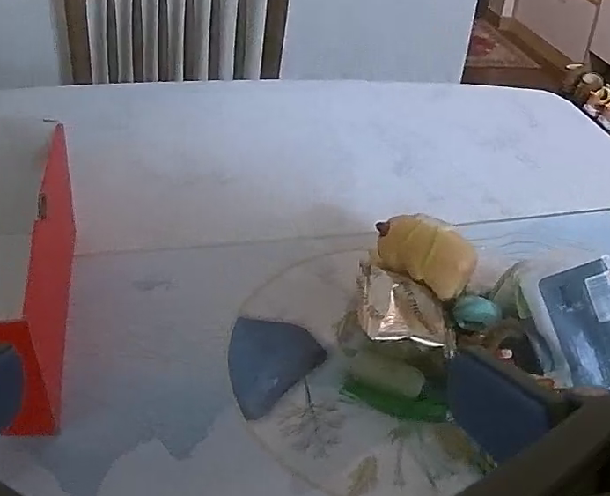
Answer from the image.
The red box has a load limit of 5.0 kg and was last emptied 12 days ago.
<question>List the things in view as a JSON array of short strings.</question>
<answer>["white table", "red open box", "toy hot dog", "shiny foil wrapper", "dark blue wedge-shaped piece", "green object", "teal rounded object", "blue-and-white packet", "gripper fingers", "radiator"]</answer>
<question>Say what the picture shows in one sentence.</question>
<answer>A gripper's view of a pale table with a red-sided box on the left and a pile of assorted small items on the right, with a radiator behind.</answer>
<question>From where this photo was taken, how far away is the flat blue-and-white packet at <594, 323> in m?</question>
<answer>0.418</answer>
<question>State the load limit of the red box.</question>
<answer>5.0 kg</answer>
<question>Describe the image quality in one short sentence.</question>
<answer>The picture is soft and a bit blurry, with muted, dim lighting.</answer>
